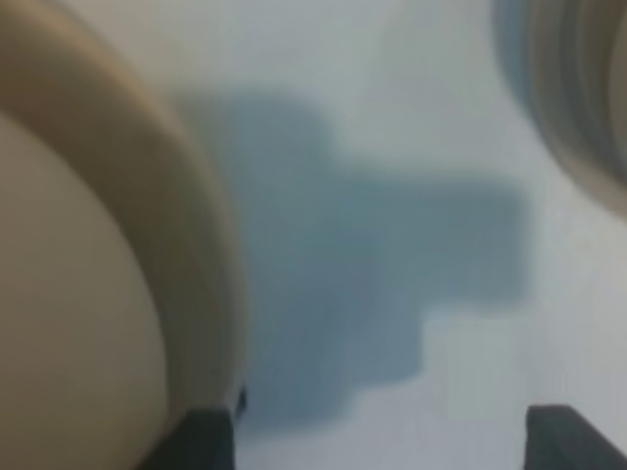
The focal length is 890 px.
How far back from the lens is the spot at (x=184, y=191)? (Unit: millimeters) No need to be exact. 140 millimeters
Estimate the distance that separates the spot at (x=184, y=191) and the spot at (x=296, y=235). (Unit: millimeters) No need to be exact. 20 millimeters
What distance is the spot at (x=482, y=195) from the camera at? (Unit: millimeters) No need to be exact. 147 millimeters
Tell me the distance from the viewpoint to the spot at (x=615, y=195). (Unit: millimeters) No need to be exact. 147 millimeters
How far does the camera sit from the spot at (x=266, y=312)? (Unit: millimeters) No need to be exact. 150 millimeters
